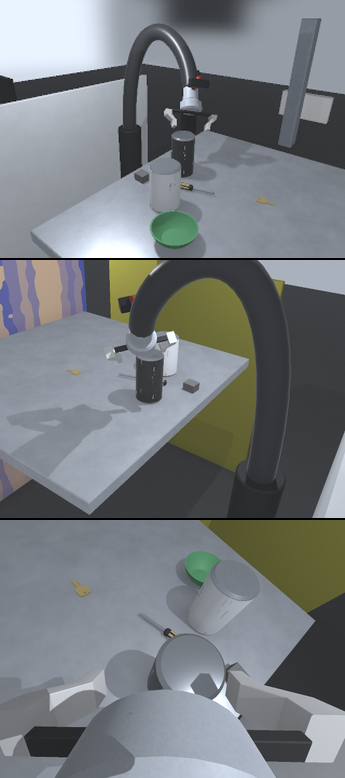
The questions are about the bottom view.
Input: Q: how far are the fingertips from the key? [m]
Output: 0.27
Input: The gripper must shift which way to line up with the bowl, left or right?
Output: right
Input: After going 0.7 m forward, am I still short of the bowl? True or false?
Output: False
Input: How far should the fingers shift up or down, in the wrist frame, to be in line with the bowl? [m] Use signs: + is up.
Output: 0.14
